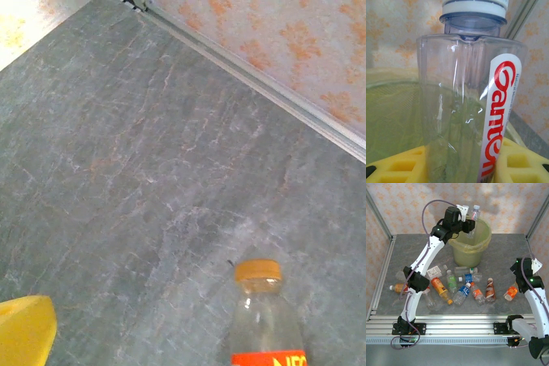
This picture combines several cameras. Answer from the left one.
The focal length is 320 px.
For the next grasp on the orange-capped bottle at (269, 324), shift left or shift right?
Right
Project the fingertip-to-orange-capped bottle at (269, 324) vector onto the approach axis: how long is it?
10.7cm
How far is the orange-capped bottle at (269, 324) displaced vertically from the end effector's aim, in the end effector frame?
Down 12.8cm
